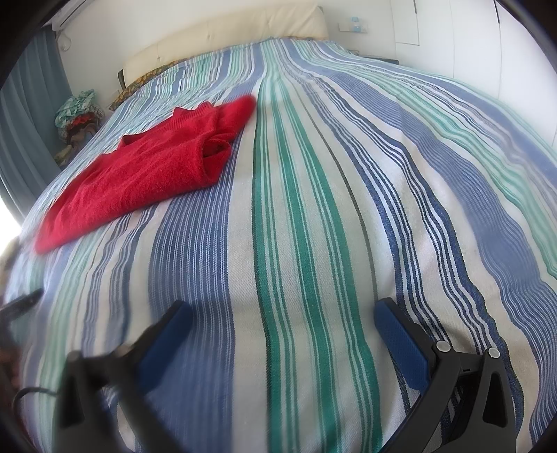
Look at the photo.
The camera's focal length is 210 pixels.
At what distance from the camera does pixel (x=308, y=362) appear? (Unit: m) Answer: Maybe 0.073 m.
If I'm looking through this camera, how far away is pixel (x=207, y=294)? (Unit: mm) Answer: The camera is 98 mm from pixel (x=207, y=294).
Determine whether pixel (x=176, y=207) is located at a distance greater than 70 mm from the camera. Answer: Yes.
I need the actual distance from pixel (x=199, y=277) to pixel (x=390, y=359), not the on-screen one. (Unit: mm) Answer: Around 97 mm.
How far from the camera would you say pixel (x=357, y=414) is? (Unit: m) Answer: I'd say 0.055 m.
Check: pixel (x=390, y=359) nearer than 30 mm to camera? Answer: No.
